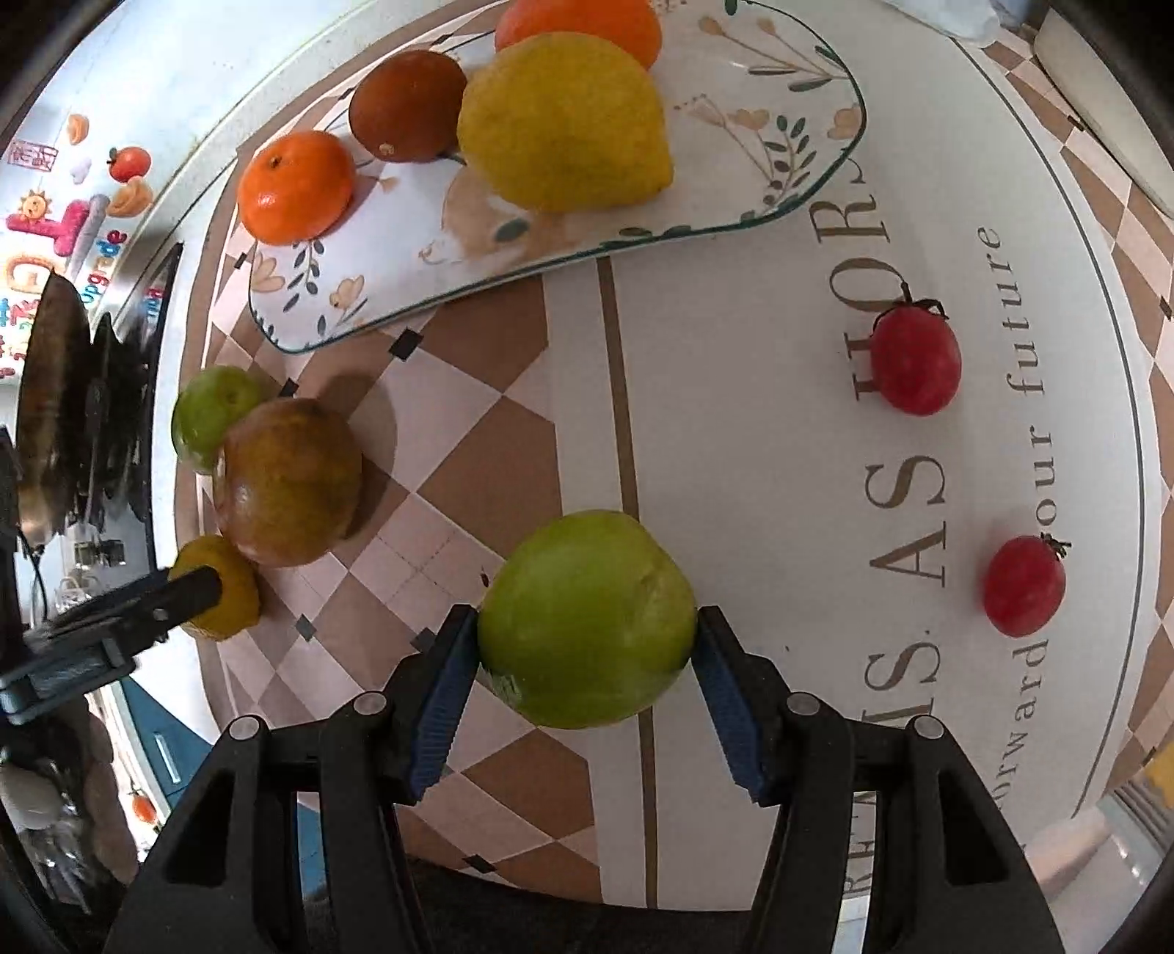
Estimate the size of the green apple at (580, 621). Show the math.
Physical span ~ 4.8 cm
Endpoints: (514, 552), (655, 699)
Apparent span = sqrt((655 - 514)**2 + (699 - 552)**2) = 204 px
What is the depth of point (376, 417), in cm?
17.3
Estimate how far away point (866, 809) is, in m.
0.115
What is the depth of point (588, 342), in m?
0.145
